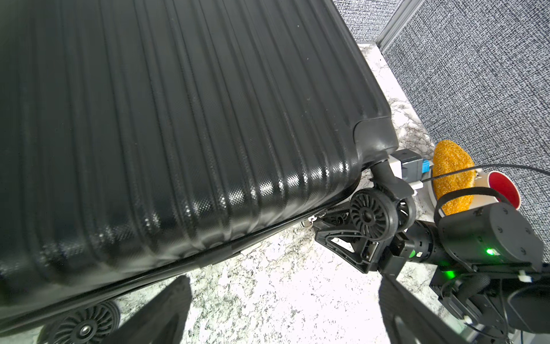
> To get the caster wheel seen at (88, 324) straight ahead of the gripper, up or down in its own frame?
down
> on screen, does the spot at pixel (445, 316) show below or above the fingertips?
below
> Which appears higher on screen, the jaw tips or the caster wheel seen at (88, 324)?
the jaw tips
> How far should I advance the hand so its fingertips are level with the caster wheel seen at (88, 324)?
roughly 57 millimetres
